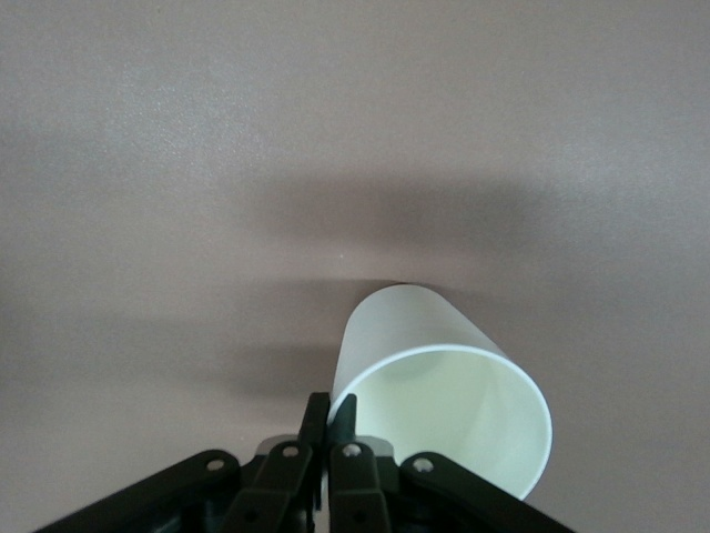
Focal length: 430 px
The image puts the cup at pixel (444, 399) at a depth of 19.8 centimetres.
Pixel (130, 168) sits 19.1 centimetres from the camera.
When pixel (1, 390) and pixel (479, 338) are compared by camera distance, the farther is pixel (1, 390).
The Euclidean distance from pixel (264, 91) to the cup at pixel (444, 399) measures 16.0 centimetres.
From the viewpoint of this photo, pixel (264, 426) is 22.4 centimetres away.
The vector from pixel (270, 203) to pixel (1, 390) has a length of 16.2 centimetres.
